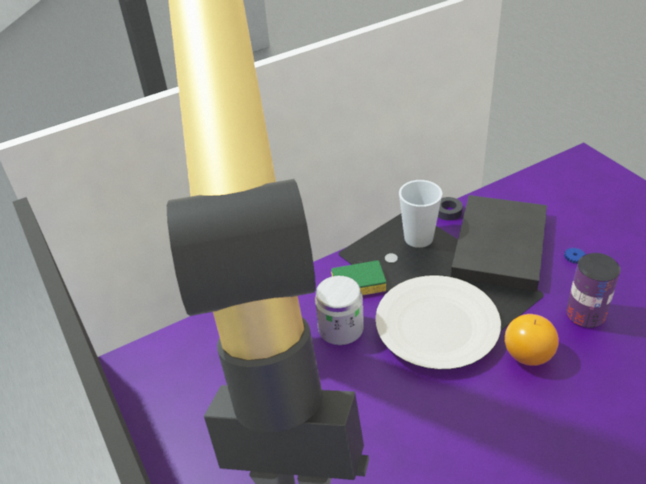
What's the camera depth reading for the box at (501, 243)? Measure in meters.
1.31

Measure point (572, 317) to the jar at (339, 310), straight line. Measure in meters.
0.41

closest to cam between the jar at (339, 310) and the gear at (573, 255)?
jar

